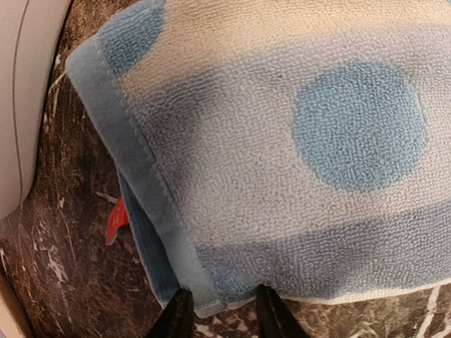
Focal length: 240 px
Prompt: Hey, is the hand aimed at the red tag to within about 3.8 centimetres?
Response: No

Prompt: Along the approach axis only, how far from the fingertips to the towel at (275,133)? (Unit: centimetres) Digits only.
Response: 1.1

Prompt: Would a 5 centimetres advance of the TCP along its approach vector fall short of the red tag?
Response: No

Prompt: camera image wise should i go up or down to be aiming at the towel
Response: up

